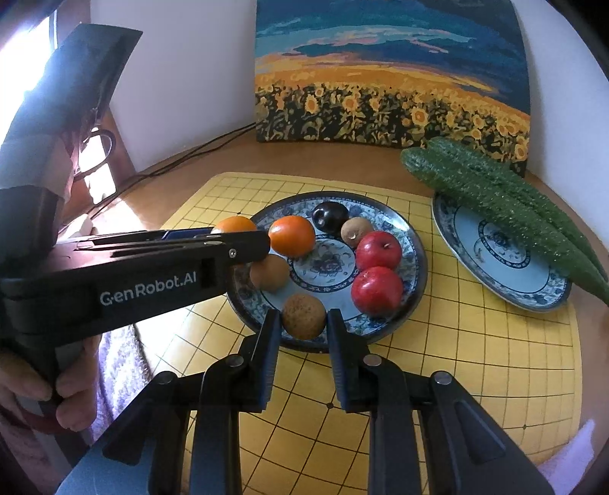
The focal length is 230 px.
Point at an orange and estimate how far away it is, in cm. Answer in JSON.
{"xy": [292, 234], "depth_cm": 16.1}
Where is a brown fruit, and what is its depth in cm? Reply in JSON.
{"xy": [303, 313], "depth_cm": 11.4}
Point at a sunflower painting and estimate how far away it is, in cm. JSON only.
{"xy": [385, 72], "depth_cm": 26.3}
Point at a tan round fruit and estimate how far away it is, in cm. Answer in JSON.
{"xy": [356, 227], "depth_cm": 16.7}
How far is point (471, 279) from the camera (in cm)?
15.3
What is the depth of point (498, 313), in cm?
12.9
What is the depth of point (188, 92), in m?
0.347
